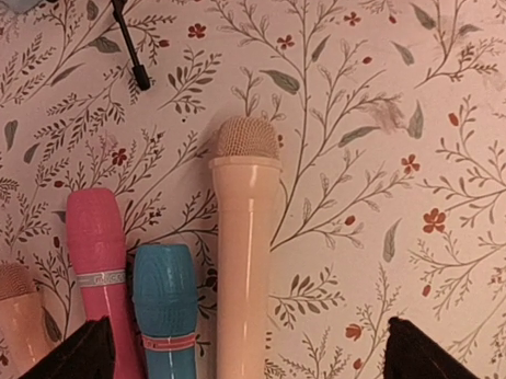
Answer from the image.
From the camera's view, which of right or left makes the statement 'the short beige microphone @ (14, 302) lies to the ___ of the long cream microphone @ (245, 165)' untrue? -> Right
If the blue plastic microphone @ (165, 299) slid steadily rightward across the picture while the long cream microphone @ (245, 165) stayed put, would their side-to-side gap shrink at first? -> Yes
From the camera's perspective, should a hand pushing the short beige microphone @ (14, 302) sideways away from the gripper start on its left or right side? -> Right
